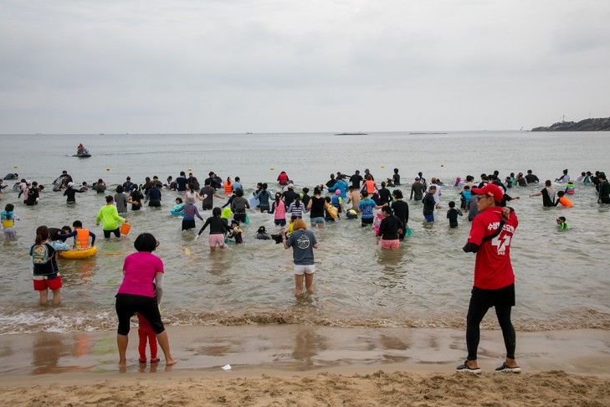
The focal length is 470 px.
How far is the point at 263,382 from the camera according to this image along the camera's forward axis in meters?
5.27

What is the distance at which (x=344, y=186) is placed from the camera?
21.1m

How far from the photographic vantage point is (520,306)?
8.68 meters

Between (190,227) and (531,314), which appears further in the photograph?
(190,227)

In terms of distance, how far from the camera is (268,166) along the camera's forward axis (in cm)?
5868

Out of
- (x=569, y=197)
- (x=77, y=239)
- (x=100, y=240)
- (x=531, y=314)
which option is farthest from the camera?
(x=569, y=197)

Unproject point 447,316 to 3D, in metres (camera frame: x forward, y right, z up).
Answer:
(8.31, 2.50, -1.98)

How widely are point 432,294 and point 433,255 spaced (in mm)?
3336

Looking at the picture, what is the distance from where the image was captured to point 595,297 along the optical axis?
29.8ft

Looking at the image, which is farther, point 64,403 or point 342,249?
point 342,249

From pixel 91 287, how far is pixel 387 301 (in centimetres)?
634

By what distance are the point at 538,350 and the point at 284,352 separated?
355 centimetres

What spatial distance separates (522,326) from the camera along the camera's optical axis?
7.75m

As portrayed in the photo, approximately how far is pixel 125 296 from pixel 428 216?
13.2 meters

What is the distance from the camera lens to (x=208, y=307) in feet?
29.3

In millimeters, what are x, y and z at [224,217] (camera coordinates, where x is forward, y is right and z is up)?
(16396, -2794, -481)

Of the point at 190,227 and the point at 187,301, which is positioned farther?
the point at 190,227

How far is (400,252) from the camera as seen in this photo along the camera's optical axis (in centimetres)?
1310

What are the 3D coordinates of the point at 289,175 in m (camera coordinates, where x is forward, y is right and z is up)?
(46.72, -1.58, 2.77)

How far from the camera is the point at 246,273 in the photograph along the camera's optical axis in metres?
11.3

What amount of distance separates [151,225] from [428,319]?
42.6ft

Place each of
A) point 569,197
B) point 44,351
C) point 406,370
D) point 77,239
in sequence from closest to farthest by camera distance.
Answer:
point 406,370 < point 44,351 < point 77,239 < point 569,197

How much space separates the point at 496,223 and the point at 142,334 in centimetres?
454
